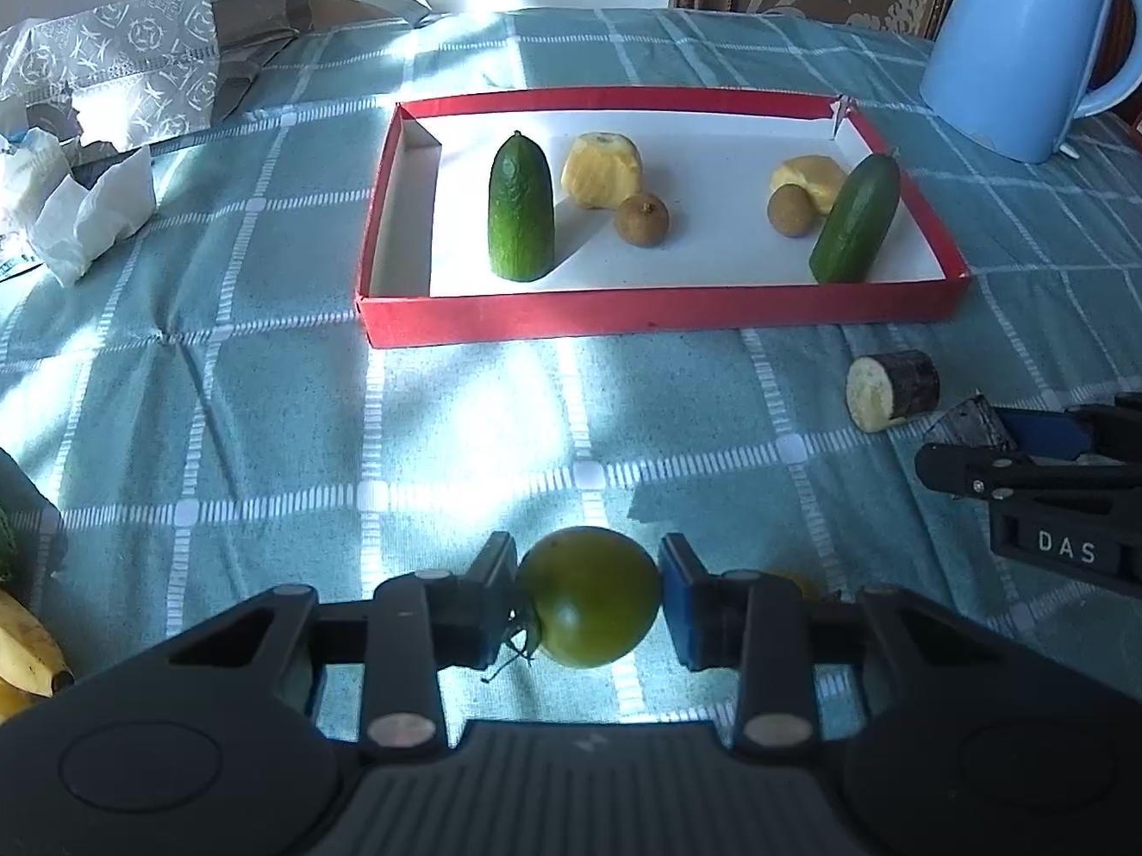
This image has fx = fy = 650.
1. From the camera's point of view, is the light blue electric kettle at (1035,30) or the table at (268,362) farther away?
light blue electric kettle
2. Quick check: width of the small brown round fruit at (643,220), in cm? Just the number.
2.8
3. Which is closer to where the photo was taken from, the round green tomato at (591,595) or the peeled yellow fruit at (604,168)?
round green tomato
